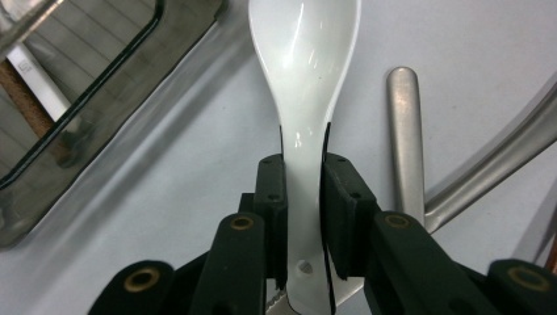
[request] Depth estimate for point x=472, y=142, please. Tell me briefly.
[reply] Close to 12.9 centimeters.
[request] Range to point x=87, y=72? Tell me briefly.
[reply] Maybe 12.6 centimeters.
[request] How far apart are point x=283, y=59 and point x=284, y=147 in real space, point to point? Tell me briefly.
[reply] Straight line: 2.8 centimeters.
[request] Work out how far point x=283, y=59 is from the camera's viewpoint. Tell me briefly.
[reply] Looks like 9.0 centimeters.
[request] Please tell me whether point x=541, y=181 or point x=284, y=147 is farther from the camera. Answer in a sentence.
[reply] It's point x=541, y=181.
